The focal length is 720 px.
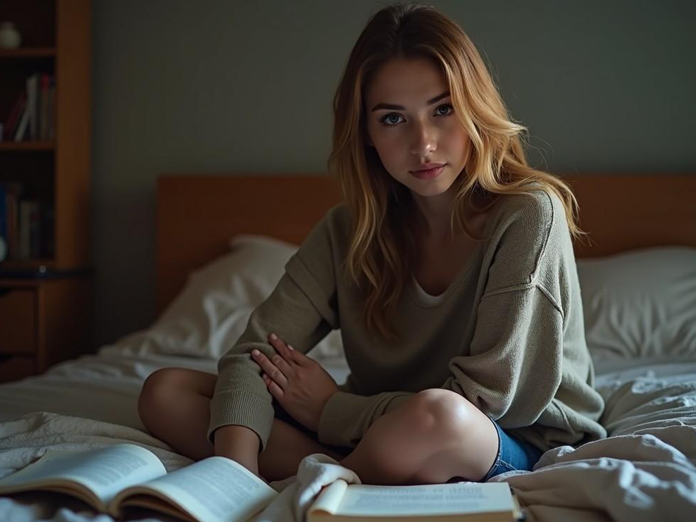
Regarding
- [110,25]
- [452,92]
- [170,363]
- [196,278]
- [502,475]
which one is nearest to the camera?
[502,475]

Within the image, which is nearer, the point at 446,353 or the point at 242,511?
the point at 242,511

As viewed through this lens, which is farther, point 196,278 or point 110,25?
point 110,25

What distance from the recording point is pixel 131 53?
110 inches

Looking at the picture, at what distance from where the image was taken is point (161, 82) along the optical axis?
9.11 feet

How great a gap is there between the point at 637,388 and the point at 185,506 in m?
0.94

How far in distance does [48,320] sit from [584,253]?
5.95ft

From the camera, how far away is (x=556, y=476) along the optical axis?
32.6 inches

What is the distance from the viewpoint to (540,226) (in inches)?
44.3

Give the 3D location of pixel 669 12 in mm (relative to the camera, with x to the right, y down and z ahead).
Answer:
(1067, -825, 2387)

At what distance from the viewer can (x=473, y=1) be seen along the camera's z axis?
8.25 feet

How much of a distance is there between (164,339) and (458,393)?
125 cm

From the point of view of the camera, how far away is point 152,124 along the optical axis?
2.80 metres

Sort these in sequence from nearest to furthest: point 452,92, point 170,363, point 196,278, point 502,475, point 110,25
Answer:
1. point 502,475
2. point 452,92
3. point 170,363
4. point 196,278
5. point 110,25

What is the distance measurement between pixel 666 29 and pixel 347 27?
108 centimetres

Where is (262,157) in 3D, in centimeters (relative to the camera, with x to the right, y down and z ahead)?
(-32, -39, 270)

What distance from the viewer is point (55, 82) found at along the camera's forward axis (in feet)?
8.57

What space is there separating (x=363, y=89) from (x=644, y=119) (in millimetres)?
1510

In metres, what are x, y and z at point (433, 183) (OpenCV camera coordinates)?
(0.14, -0.13, 1.21)

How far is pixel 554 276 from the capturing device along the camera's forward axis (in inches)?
43.1

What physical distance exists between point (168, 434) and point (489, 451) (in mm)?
526

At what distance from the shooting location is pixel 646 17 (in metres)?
2.40

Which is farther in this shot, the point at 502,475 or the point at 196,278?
the point at 196,278
